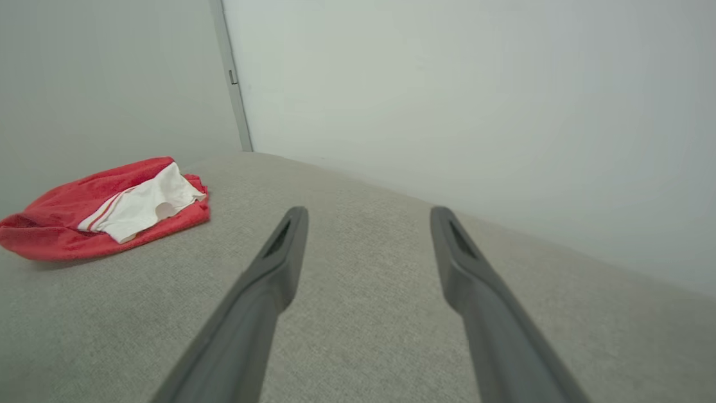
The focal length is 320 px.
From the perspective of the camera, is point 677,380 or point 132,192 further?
point 132,192

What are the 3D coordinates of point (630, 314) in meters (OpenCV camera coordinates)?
(0.246, 0.102, 0.270)

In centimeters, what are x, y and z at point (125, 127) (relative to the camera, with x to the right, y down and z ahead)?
(-49.6, -15.8, 66.3)

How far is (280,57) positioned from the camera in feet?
2.32

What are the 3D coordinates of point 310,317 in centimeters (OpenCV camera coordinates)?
(-4.0, 9.8, 26.8)

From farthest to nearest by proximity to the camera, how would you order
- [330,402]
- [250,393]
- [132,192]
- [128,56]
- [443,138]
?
[128,56] → [443,138] → [132,192] → [330,402] → [250,393]

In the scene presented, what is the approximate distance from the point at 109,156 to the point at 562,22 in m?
0.85

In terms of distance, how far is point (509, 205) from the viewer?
1.730 ft

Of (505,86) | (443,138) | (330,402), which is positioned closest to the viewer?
(330,402)

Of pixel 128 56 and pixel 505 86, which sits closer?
pixel 505 86

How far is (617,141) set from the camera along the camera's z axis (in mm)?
406

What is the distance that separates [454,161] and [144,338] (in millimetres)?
497

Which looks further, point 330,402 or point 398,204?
point 398,204

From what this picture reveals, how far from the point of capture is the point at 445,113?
533 millimetres

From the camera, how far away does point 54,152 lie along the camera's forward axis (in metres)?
0.58

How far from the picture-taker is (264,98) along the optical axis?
2.627 feet

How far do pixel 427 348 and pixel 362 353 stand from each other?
50 millimetres

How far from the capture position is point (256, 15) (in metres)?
0.69

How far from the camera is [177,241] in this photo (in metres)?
0.36

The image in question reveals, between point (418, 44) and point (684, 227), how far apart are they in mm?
468

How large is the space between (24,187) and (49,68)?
0.728 ft

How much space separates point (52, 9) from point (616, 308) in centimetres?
91.5

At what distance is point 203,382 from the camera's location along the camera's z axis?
0.188 ft
